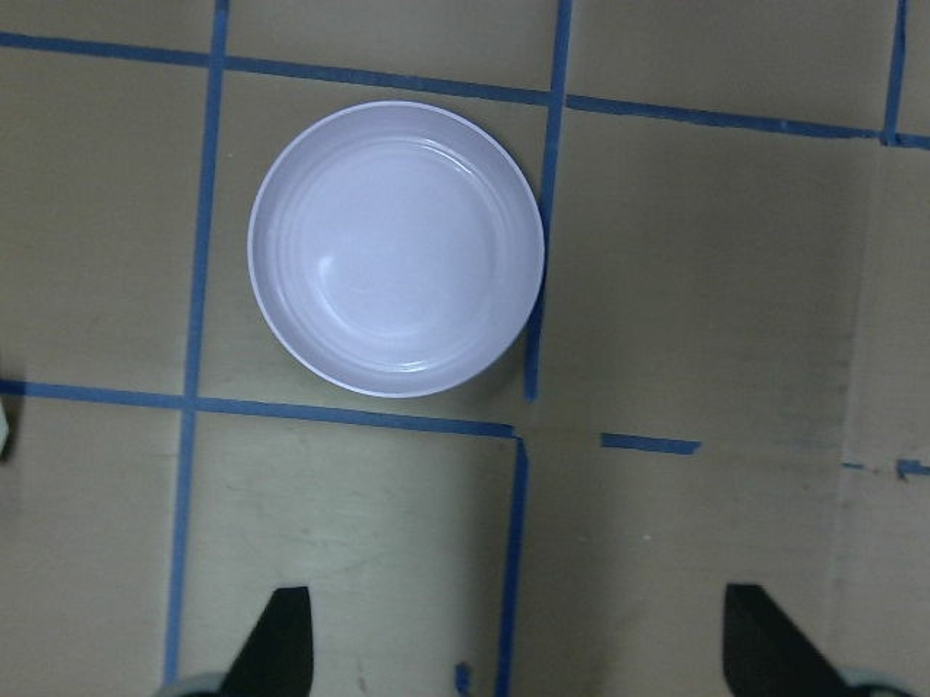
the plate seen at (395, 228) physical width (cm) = 20
